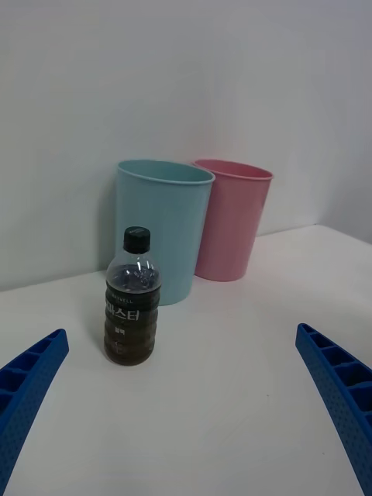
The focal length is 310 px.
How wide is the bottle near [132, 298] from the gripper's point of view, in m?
0.066 m.
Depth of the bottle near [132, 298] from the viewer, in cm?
35.6 cm.
